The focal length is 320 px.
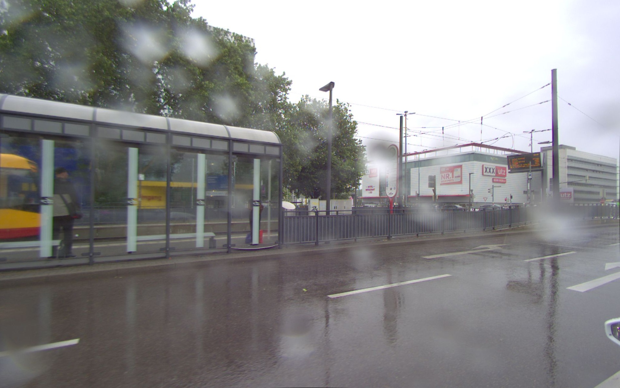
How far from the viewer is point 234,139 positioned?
25.6ft

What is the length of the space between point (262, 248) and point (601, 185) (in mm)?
62151

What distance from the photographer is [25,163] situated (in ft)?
35.7

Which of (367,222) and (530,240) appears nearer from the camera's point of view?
(367,222)

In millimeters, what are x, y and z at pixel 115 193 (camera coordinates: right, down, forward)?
(-4011, -57, 6481)

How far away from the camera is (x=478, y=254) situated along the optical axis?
13.4 meters

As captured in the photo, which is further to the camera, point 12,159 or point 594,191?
point 594,191

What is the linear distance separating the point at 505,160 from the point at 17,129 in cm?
2055

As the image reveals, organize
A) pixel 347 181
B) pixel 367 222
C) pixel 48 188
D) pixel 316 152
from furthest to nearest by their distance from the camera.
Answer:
pixel 347 181 > pixel 316 152 > pixel 367 222 > pixel 48 188

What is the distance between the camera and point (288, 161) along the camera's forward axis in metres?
39.7

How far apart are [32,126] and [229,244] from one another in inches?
171

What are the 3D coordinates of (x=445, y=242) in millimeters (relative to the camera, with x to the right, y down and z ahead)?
(4428, 1460, 10541)

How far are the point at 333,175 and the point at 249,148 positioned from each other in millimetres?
36987

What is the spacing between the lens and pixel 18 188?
40.9ft

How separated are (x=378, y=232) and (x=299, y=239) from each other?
9.95 feet

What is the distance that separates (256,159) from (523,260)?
7018mm

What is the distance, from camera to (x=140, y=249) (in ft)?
22.6

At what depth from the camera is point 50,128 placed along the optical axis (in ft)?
19.4

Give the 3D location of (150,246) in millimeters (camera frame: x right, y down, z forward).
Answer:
(-4108, 1236, 8092)

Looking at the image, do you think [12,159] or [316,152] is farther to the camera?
[316,152]

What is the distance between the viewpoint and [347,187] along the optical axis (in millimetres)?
45367

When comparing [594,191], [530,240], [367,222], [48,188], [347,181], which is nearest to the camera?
[48,188]

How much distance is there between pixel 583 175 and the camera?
55.9 meters
